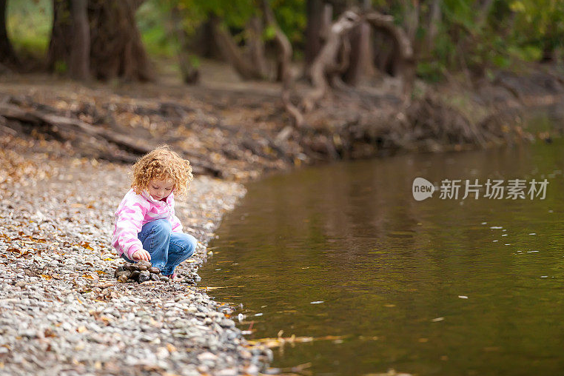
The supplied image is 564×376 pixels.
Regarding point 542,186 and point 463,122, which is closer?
point 542,186

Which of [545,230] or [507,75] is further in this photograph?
[507,75]

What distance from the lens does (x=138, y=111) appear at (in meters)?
17.5

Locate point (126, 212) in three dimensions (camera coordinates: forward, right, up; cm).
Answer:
(668, -133, -21)

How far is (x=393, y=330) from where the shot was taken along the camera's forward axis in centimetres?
561

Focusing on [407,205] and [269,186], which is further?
[269,186]

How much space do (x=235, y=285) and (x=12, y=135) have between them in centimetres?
912

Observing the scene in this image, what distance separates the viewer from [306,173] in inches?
629

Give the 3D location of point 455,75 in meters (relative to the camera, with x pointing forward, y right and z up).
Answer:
(21.29, 4.73, 3.08)

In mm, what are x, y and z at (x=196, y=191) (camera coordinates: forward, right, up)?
(12779, -1400, -55)

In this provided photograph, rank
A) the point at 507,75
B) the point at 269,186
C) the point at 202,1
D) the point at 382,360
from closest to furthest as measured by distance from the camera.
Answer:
the point at 382,360
the point at 269,186
the point at 202,1
the point at 507,75

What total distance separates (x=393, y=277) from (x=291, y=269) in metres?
1.08

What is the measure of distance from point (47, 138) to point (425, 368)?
11892 millimetres

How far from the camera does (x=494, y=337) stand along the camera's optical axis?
5380mm

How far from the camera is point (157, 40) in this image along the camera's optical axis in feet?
115

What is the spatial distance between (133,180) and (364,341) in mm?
2528

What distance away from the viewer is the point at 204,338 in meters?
5.48

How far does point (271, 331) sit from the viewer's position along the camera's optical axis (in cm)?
575

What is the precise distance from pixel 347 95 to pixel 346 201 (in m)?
10.5

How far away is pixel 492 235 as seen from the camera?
9.00m

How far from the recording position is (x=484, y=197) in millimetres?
11990

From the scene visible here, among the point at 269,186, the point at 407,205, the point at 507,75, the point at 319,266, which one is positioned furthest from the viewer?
the point at 507,75

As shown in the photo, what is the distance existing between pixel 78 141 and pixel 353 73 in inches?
469
